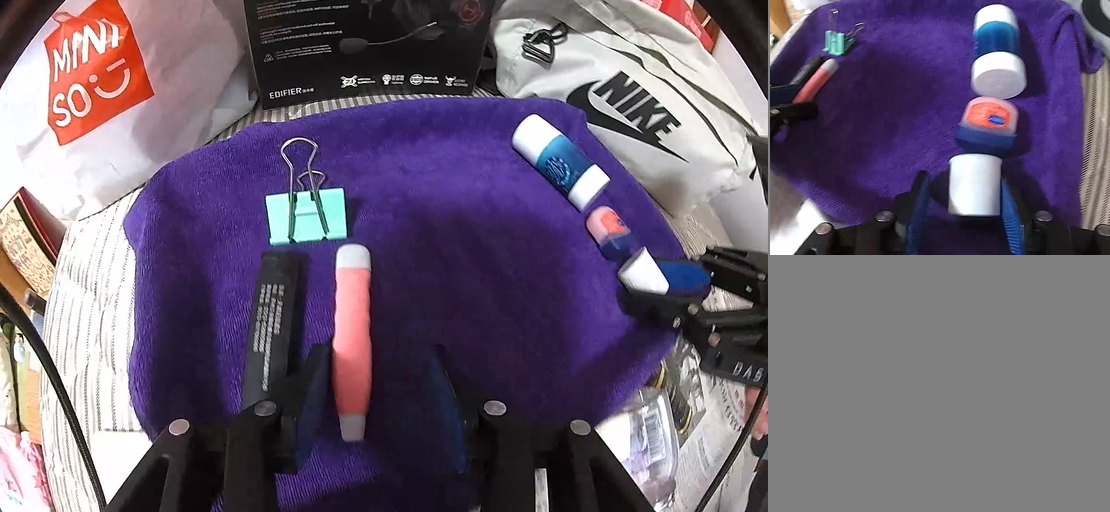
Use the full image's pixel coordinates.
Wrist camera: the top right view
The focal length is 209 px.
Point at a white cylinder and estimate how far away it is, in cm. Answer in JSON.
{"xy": [975, 185], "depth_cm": 9.8}
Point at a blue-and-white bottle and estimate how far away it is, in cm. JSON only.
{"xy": [999, 52], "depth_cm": 12.7}
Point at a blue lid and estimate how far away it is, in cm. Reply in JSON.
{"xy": [988, 123], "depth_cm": 12.2}
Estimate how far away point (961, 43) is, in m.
0.18
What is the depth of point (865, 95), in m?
0.17
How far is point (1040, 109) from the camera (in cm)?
14.4
